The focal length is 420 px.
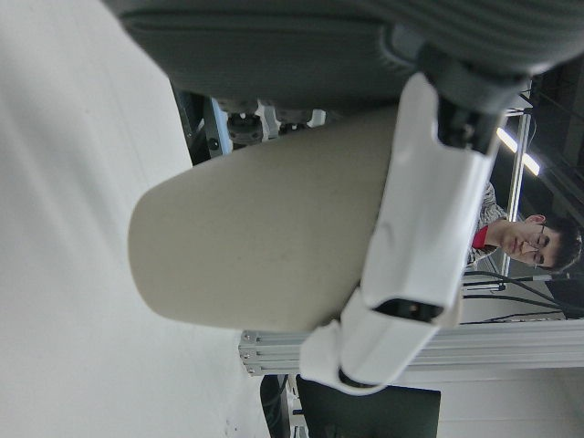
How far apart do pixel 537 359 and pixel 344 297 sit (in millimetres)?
570

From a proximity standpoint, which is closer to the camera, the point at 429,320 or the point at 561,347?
the point at 429,320

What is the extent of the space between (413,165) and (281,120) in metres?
0.072

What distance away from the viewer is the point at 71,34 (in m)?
0.297

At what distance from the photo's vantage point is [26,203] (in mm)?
245

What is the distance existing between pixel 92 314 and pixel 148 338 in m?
0.084

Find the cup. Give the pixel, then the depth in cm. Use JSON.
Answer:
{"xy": [256, 245], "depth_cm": 11.9}

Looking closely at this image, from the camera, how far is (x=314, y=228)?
0.369ft

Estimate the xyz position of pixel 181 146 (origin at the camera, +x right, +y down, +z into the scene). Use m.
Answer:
(-0.126, -0.080, 0.475)

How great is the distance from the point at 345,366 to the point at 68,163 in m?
0.253

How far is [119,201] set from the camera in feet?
1.118

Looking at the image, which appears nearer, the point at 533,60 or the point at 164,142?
the point at 533,60

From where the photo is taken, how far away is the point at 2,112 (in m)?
0.232

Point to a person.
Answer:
(526,242)

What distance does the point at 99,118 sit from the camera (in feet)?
1.056

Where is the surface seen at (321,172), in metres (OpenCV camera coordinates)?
(0.008, -0.012, 0.114)

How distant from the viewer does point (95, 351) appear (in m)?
0.297

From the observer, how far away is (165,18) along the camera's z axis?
83 mm
